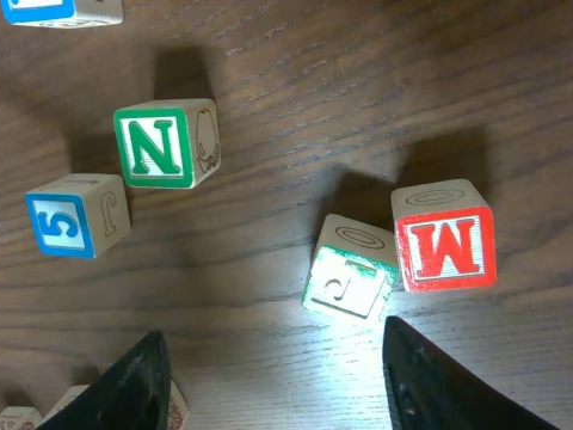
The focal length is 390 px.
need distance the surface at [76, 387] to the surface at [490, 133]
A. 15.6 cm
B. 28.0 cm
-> B. 28.0 cm
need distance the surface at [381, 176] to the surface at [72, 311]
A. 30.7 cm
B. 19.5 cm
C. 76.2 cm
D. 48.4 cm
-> B. 19.5 cm
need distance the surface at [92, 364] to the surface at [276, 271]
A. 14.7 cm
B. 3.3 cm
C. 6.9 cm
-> A. 14.7 cm
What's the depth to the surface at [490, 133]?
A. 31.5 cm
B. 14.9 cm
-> B. 14.9 cm
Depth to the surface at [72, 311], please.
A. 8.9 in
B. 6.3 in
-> A. 8.9 in
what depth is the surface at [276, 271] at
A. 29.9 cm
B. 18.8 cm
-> B. 18.8 cm
